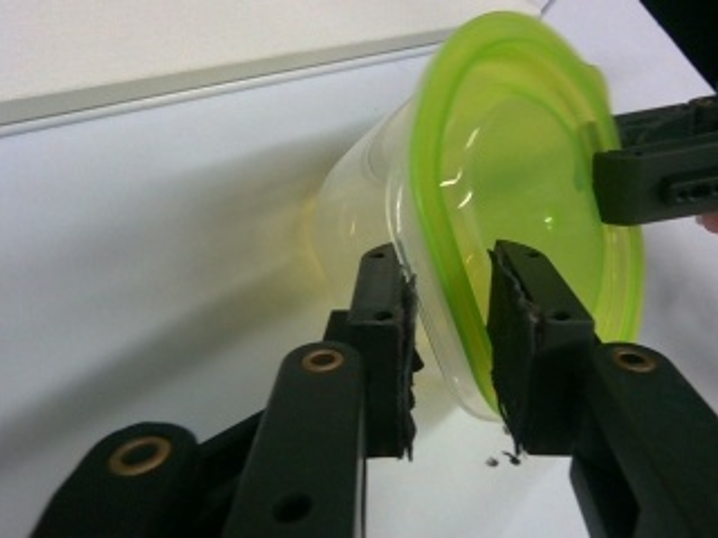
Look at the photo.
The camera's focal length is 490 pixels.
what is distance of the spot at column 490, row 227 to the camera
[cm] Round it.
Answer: 13 centimeters
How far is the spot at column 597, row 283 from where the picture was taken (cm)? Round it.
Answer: 16 centimeters
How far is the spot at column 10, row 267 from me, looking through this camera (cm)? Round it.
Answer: 13 centimeters
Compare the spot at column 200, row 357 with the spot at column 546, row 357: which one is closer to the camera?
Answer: the spot at column 546, row 357
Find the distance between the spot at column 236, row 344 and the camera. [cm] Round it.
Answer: 15 centimeters
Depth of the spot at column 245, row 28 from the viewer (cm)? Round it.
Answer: 18 centimeters
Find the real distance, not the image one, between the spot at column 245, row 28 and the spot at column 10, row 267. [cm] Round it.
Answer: 11 centimeters
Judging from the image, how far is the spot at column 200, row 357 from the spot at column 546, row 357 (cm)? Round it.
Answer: 10 centimeters
